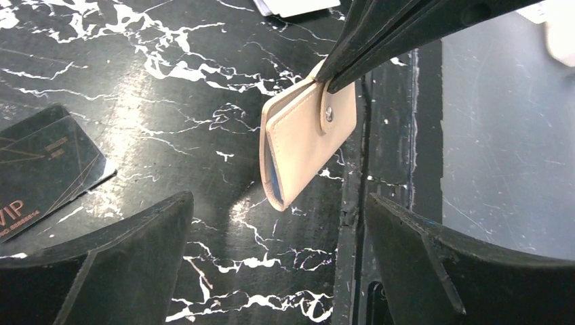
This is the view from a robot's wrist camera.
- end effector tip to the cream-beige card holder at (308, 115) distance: 2 inches
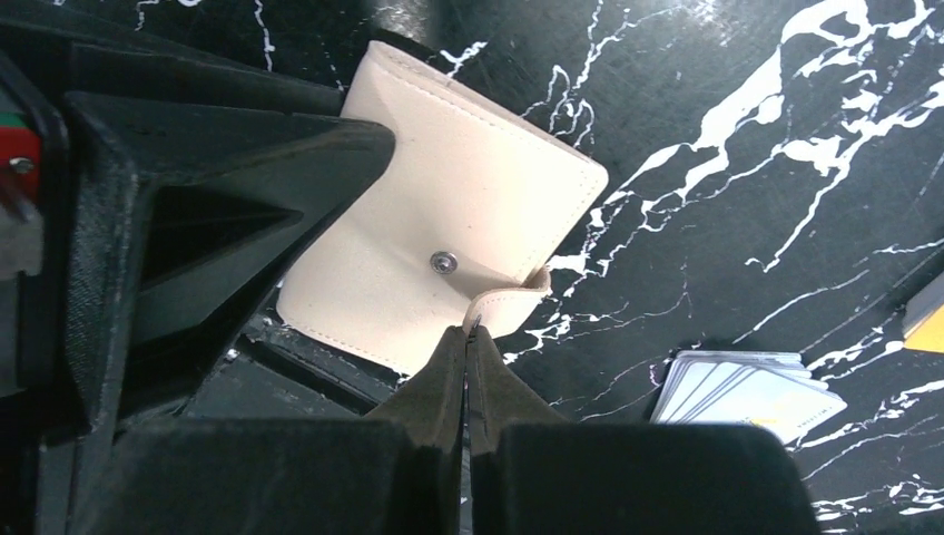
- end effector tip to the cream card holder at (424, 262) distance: 1 inch
